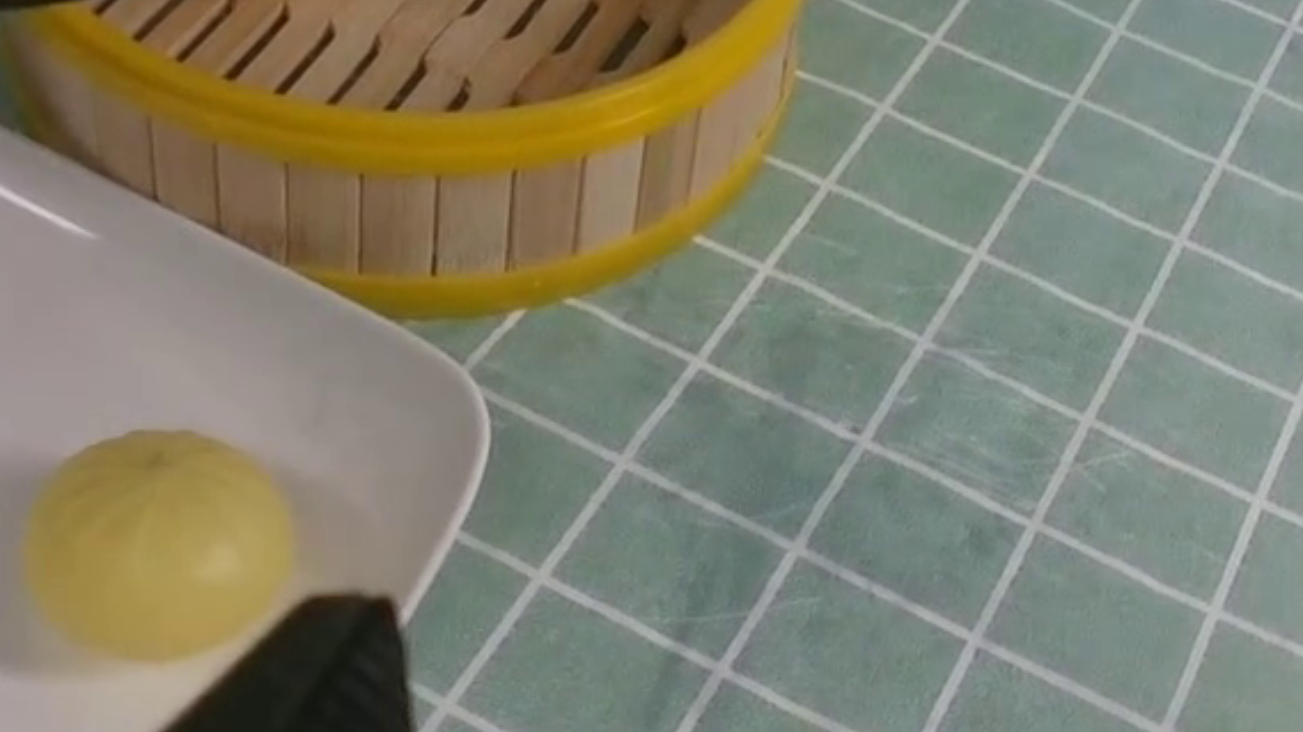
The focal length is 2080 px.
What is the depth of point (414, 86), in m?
0.574
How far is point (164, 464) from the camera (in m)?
0.448
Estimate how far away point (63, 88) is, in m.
0.532
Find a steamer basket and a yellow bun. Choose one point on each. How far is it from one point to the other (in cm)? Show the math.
Steamer basket: at (375, 166), depth ≈ 50.7 cm
Yellow bun: at (161, 544), depth ≈ 43.7 cm
Offset in the image plane ≈ 8.6 cm
Depth offset = 50.7 − 43.7 = 7.0 cm
Total distance = √(offset in the image plane² + depth offset²) = √(8.6² + 7.0²) = 11.1 cm
